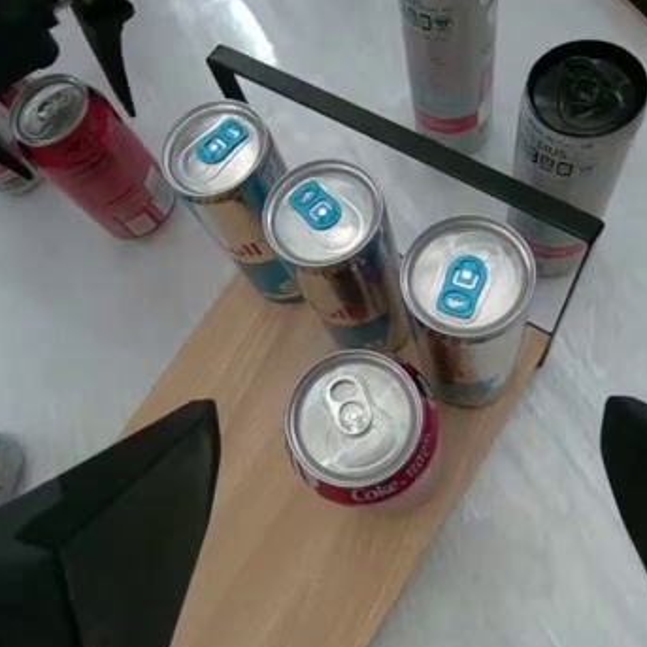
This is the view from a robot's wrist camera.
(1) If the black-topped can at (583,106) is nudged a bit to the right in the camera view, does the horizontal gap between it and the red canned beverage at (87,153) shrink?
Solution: No
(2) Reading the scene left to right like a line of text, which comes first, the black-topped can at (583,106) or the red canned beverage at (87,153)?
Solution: The red canned beverage
